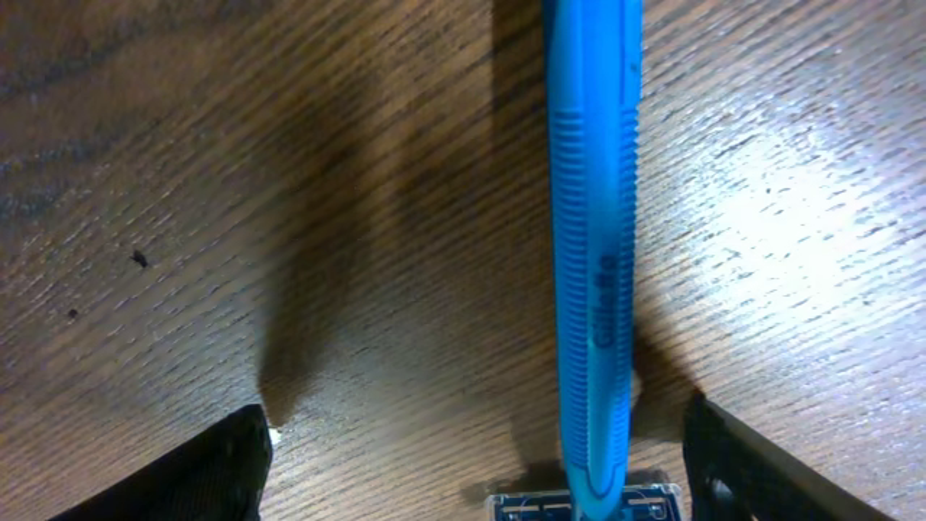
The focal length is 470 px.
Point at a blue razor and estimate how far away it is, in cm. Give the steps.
Pixel: (593, 217)
Opposite edges: (554, 260), (633, 260)
Apparent span = 633 - 554 = 79 px
Real span ~ 1.1 cm
Distance = focal length * real span / apparent span = 470 * 1.1 / 79 = 6.5 cm
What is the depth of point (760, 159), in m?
0.070
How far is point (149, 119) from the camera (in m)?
0.069
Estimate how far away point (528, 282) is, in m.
0.081
